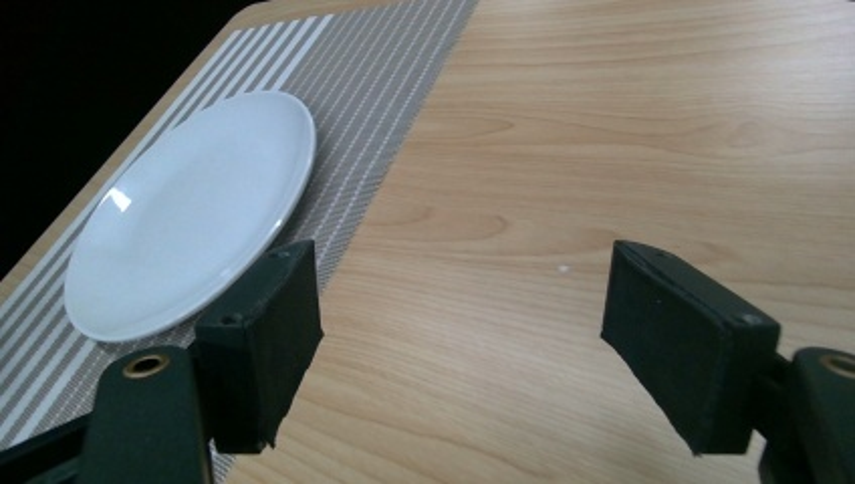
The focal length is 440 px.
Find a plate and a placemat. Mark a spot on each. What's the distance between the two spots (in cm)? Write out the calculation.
Plate: pixel (190, 214), depth ≈ 30.9 cm
Placemat: pixel (357, 59), depth ≈ 33.8 cm
Gap across the image ≈ 16.7 cm
Depth gap = 33.8 − 30.9 = 2.9 cm
Total distance = √(gap across the image² + depth gap²) = √(16.7² + 2.9²) = 16.9 cm
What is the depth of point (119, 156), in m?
0.416
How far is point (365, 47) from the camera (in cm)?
34.4
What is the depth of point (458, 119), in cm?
25.8
